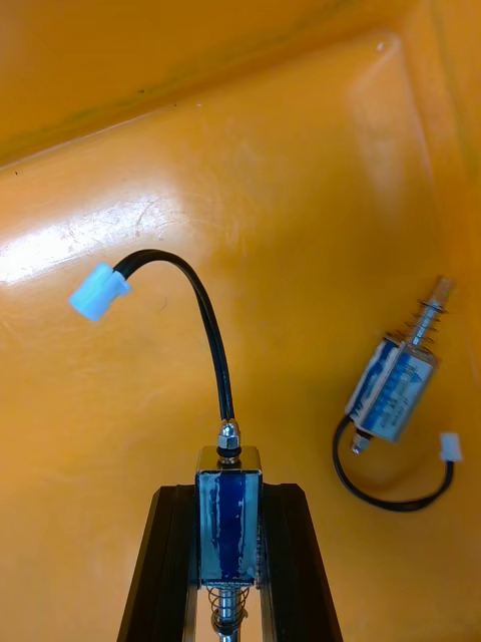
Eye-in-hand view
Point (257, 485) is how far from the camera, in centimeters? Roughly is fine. 9 cm
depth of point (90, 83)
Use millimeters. 100 mm
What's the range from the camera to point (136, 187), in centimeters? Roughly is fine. 12 cm
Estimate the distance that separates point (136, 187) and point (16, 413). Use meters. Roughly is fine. 0.09 m
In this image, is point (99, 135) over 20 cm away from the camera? no
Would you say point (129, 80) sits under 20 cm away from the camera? yes
